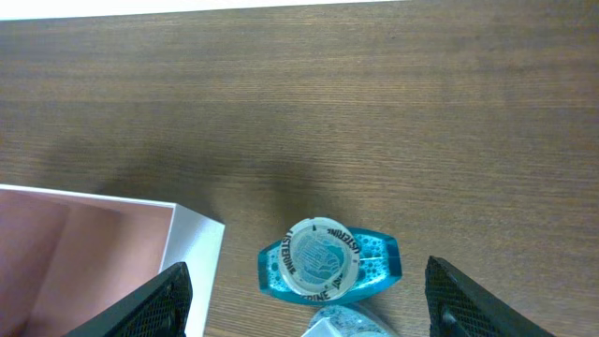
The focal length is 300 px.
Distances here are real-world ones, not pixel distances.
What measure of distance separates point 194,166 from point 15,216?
0.555 ft

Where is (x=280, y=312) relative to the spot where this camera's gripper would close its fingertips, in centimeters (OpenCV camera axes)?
(-1.5, 9.5, 17.8)

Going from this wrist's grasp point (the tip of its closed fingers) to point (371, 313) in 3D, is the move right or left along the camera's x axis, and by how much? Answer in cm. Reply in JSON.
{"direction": "right", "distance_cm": 6.4}

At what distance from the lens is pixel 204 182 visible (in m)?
0.330

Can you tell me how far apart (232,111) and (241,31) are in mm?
121

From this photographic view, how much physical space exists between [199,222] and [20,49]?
464 millimetres

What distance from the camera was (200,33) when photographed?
41.1cm

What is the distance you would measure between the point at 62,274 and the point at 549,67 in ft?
1.820

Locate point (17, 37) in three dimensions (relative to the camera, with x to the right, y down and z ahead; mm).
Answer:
(-442, -205, 477)

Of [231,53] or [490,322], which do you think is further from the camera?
[231,53]

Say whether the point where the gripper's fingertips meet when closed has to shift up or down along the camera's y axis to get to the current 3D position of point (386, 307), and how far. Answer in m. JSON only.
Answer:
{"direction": "down", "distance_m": 0.086}

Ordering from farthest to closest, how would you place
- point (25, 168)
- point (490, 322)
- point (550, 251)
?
1. point (25, 168)
2. point (550, 251)
3. point (490, 322)

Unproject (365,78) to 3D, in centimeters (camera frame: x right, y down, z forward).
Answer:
(7.7, -10.0, 34.0)

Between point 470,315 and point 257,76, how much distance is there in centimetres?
34.1

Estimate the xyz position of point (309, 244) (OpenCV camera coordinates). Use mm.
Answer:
(5, 30, 118)

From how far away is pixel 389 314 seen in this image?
25.8 cm

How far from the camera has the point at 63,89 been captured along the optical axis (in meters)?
0.420

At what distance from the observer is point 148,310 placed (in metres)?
0.070

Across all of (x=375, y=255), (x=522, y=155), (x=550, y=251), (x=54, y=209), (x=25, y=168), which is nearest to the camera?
(x=375, y=255)

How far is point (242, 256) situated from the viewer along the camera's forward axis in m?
0.296

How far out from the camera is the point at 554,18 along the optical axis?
327 mm

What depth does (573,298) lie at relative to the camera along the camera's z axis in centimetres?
24.1

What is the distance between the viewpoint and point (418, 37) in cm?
34.6

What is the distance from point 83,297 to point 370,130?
342 mm

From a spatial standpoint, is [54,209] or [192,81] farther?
[192,81]

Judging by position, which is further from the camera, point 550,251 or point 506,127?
point 506,127

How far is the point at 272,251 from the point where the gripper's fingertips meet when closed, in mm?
67
